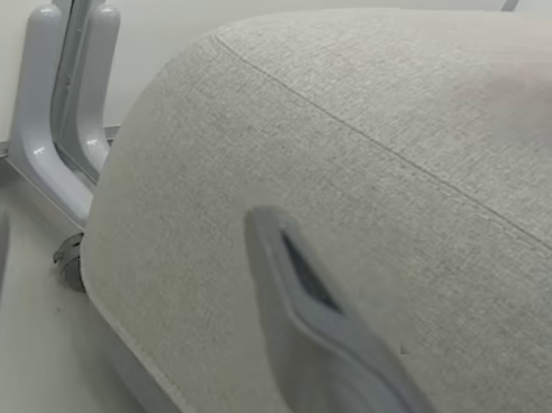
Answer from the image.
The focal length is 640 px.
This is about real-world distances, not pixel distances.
* **dist the spot at x=227, y=235 to the spot at x=490, y=284:** 0.14 metres
* **measured depth of the spot at x=525, y=74:** 0.41 metres
* **the spot at x=128, y=220 camera depth:** 0.43 metres
* **the spot at x=227, y=235 depth estimate:** 0.37 metres
* **farther of the spot at x=525, y=78 and the spot at x=449, y=136:** the spot at x=525, y=78
* **est. distance the spot at x=525, y=74 to the spot at x=449, y=136:** 0.11 metres
* **nearer item, the spot at x=490, y=284 vs the spot at x=88, y=395:** the spot at x=490, y=284
